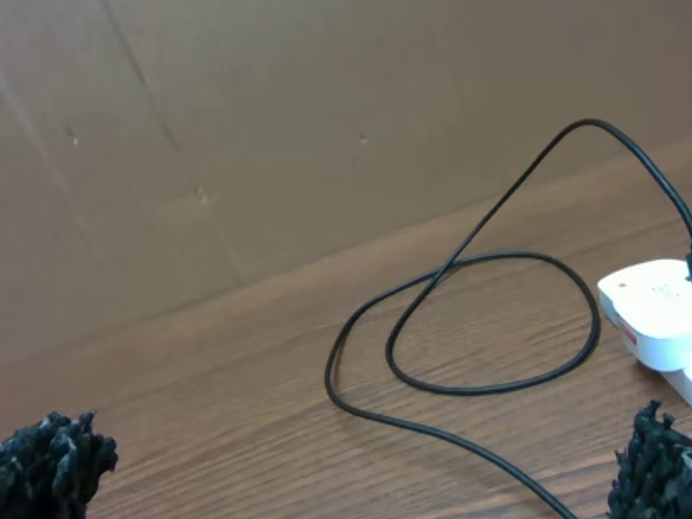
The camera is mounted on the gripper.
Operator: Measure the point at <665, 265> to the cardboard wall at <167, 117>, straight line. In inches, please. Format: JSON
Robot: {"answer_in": 19}
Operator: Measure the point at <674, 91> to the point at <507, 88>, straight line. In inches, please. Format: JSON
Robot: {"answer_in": 7}
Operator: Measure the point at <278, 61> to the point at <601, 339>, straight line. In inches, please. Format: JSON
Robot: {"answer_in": 16}
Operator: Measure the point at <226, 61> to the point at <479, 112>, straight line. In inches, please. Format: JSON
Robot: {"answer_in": 11}
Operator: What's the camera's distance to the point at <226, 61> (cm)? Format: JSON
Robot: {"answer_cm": 56}
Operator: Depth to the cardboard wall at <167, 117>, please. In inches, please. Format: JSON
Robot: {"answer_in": 23}
